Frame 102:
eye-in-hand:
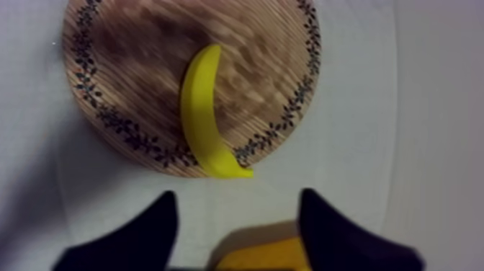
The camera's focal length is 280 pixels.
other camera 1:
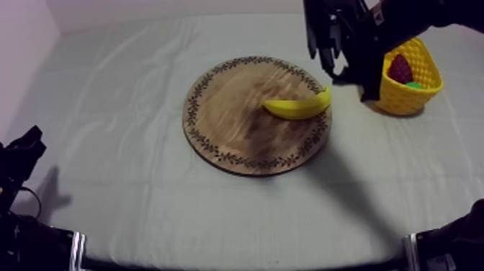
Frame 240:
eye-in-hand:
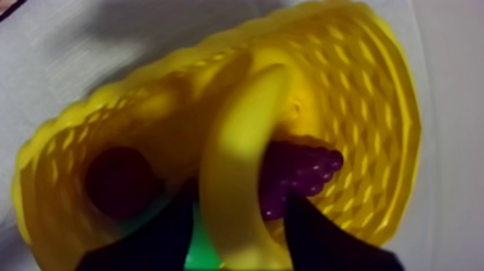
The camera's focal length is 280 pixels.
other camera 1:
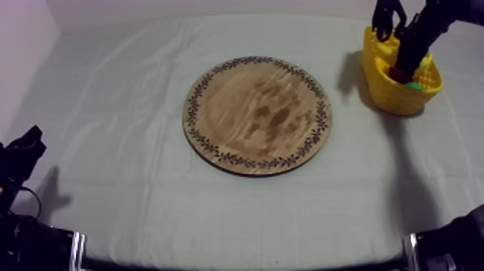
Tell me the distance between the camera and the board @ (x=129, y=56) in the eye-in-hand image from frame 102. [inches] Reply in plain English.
Roughly 9.8 inches from the viewpoint.

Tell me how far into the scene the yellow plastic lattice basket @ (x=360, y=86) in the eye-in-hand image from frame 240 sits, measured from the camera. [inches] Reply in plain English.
The camera is 7.1 inches from the yellow plastic lattice basket @ (x=360, y=86) in the eye-in-hand image from frame 240.

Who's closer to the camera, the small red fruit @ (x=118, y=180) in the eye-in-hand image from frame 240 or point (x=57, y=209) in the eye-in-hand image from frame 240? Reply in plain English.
I'd say point (x=57, y=209) in the eye-in-hand image from frame 240.

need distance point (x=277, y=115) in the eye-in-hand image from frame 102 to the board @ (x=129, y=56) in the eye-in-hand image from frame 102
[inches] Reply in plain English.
Around 7.1 inches.

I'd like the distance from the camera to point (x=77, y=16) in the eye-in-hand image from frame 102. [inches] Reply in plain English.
It's roughly 8.3 inches from the lens.

